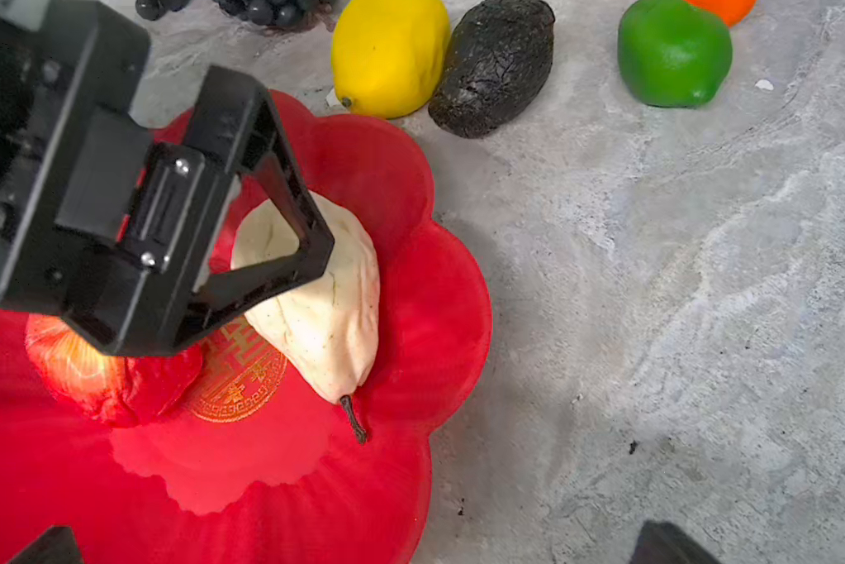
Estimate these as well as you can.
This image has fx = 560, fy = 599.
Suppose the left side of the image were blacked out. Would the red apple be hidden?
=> yes
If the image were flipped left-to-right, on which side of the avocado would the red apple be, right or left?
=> right
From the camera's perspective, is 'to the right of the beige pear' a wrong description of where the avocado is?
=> no
